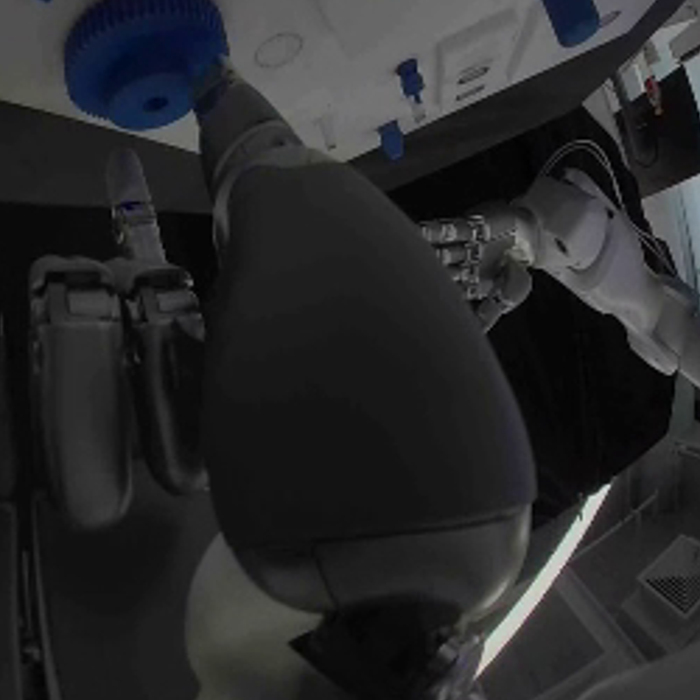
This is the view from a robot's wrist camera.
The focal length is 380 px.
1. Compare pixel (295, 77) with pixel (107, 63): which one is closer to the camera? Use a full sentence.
When pixel (295, 77) and pixel (107, 63) are compared by distance to the camera, the closer is pixel (107, 63).
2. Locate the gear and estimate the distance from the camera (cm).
(144, 54), 8.5 cm
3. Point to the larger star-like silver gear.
I can't see the larger star-like silver gear here.
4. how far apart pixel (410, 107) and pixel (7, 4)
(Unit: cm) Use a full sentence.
The distance separating pixel (410, 107) and pixel (7, 4) is roughly 28.9 cm.
